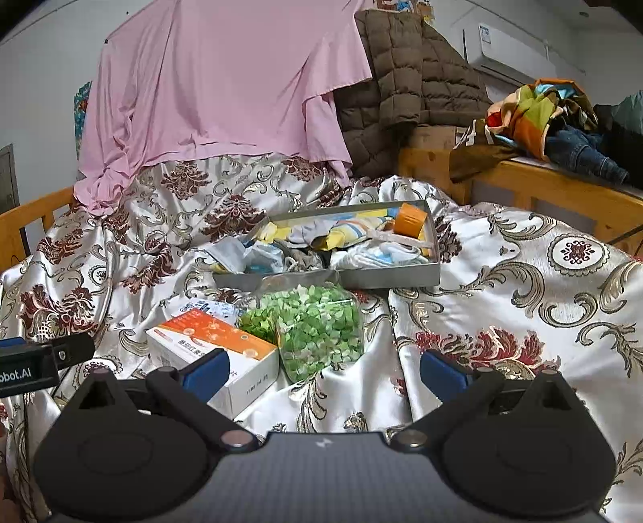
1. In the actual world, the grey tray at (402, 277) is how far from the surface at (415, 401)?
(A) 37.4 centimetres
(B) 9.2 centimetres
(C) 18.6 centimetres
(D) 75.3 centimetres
C
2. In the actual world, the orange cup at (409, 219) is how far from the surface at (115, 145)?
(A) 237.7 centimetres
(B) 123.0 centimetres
B
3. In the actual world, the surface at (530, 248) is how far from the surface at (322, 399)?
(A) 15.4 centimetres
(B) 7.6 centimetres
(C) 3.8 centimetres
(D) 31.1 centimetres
D
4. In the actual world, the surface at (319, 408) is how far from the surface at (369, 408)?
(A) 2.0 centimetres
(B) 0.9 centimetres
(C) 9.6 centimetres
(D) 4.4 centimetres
D
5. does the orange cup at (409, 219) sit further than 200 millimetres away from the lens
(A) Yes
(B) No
A
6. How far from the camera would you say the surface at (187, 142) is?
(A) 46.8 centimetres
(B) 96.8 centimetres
B
